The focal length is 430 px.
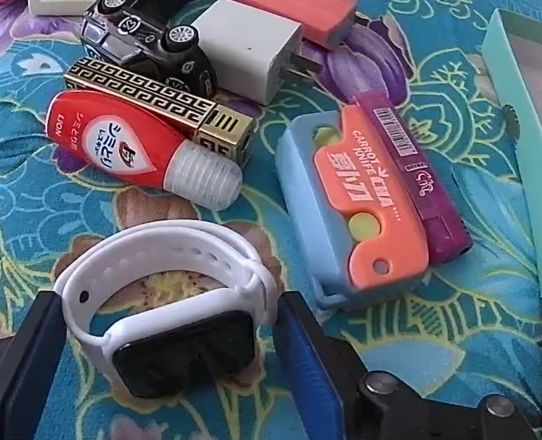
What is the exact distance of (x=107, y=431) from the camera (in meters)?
0.11

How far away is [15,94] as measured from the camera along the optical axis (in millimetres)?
171

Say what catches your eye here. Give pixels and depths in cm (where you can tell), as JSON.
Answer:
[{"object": "teal-rimmed white tray", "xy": [512, 100], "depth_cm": 17.3}, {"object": "gold patterned lighter", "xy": [161, 100], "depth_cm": 15.1}, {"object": "white charger", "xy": [249, 44], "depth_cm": 16.8}, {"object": "red tube", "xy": [112, 143], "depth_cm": 14.0}, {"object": "blue-orange knife pack", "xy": [358, 199], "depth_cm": 13.6}, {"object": "white watch", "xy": [168, 304]}]

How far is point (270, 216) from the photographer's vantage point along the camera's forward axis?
0.501 ft

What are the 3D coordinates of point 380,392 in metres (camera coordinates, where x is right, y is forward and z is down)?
(0.024, 0.081, 0.034)

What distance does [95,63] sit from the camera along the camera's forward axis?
0.16m

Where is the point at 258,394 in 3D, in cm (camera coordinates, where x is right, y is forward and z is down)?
(-0.2, 12.0, 5.1)

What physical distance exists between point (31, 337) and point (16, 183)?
0.08 metres

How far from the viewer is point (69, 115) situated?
0.14m

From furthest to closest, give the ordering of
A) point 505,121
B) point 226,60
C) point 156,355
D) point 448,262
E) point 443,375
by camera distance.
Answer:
point 505,121 > point 226,60 > point 448,262 > point 443,375 > point 156,355

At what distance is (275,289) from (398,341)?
0.162ft

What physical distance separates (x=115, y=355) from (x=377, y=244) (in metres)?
0.08

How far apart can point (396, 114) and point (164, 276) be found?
11.5 cm

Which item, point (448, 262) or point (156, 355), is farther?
point (448, 262)

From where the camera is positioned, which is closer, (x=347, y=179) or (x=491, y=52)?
(x=347, y=179)

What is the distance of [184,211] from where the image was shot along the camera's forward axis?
0.15 metres

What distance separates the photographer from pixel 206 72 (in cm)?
15.9

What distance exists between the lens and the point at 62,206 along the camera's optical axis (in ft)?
0.47
